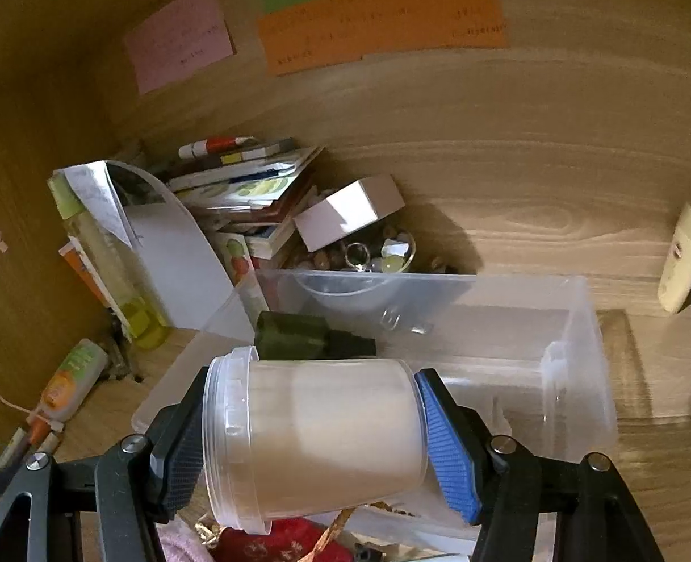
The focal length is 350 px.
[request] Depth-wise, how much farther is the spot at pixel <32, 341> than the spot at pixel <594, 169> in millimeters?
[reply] Just about 47 millimetres.
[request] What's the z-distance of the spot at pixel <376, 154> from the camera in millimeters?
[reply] Estimated at 306 millimetres.
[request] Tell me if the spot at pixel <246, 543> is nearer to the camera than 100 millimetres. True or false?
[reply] false
